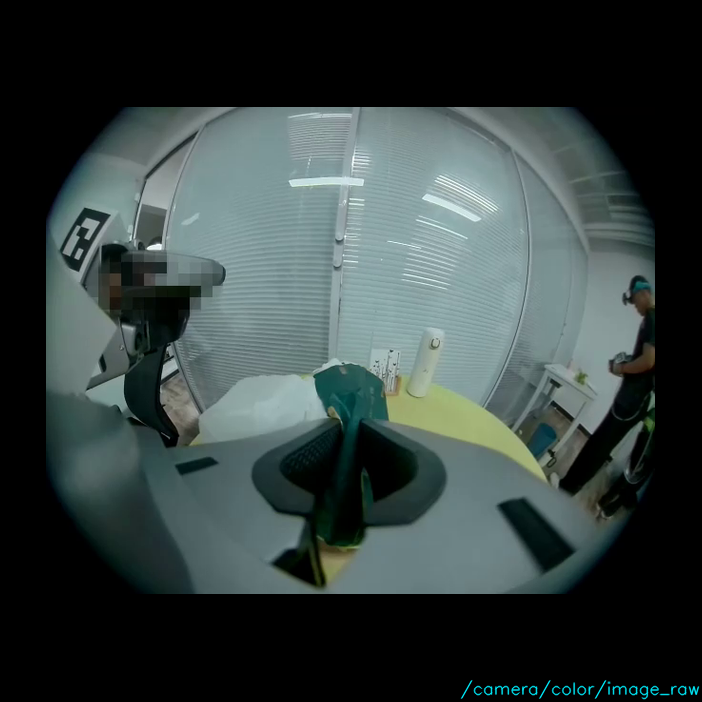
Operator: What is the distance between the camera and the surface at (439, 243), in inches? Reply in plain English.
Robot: 16.5in from the camera.
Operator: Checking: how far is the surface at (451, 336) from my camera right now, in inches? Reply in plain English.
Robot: Roughly 22.1in from the viewpoint.
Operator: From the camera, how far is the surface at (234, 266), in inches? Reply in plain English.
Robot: 17.8in.
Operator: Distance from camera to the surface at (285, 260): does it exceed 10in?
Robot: yes
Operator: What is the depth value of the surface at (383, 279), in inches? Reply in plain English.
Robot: The camera is 19.3in from the surface at (383, 279).
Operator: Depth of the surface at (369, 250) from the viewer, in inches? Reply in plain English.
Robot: It's about 17.7in away.
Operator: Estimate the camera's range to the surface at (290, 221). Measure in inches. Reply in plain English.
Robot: I'd say 15.9in.
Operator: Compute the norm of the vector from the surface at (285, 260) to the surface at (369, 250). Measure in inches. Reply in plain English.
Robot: The distance is about 12.3in.
